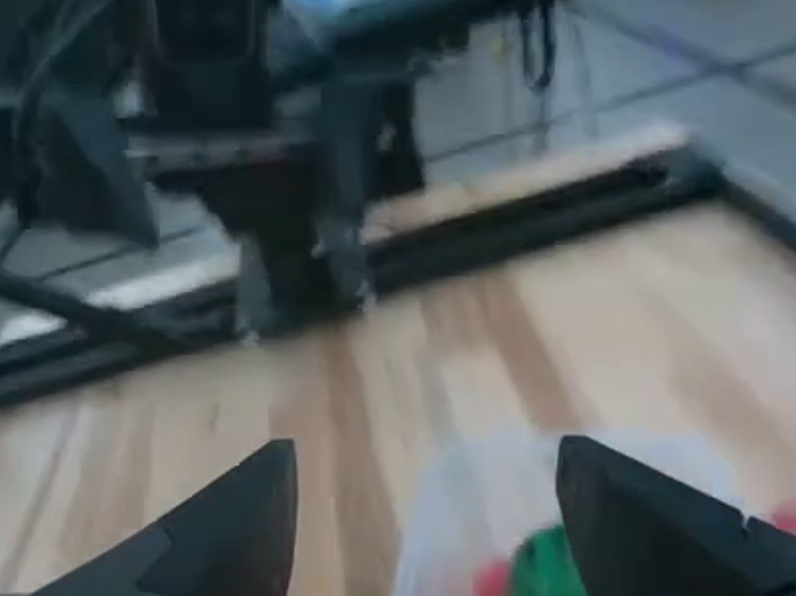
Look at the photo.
Tell me the end-effector-frame translation to the green striped ball seen at <552, 587>. I need it in cm. Tell me briefly.
Answer: 6.4 centimetres right, 12.6 centimetres down and 11.4 centimetres forward from the fingertips.
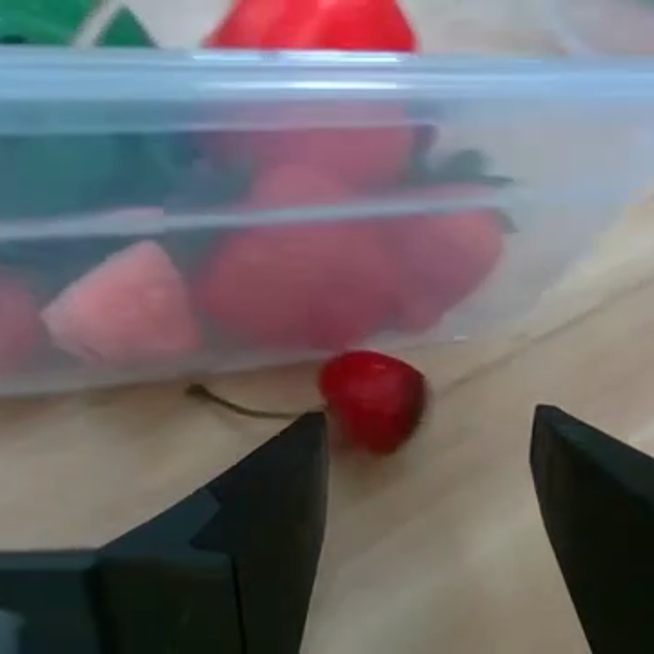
Tell me the end-effector-frame translation to the small red cherry seen at <375, 400>. I need it in cm. Tell me briefly.
Answer: 1.0 centimetres left, 0.2 centimetres up and 1.1 centimetres forward from the fingertips.
